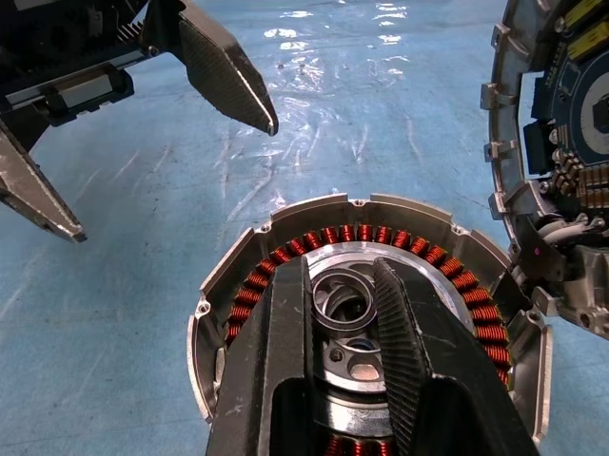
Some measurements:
Q1. Judging by depth only, is the spot at pixel (363,157) nearer to the viewer than the spot at pixel (240,120)?
A. No B. Yes
A1. A

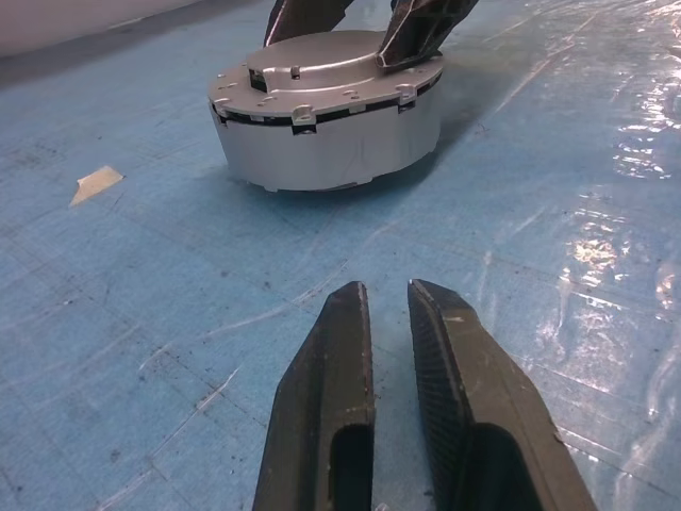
Q2. Judging by depth only, is the spot at pixel (626,179) nearer to the viewer than the spot at pixel (431,342)?
A. Yes B. No
A2. B

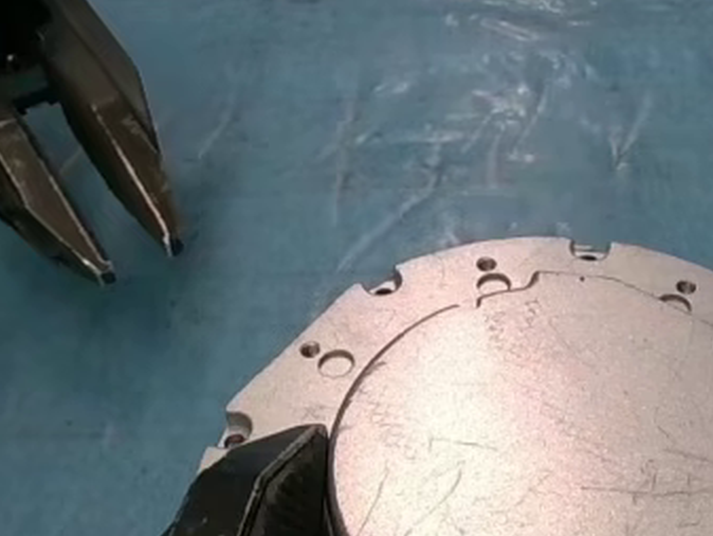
Q3. Judging by depth only, is the spot at pixel (132,92) nearer to the viewer than the spot at pixel (422,422)?
A. No B. Yes
A3. A

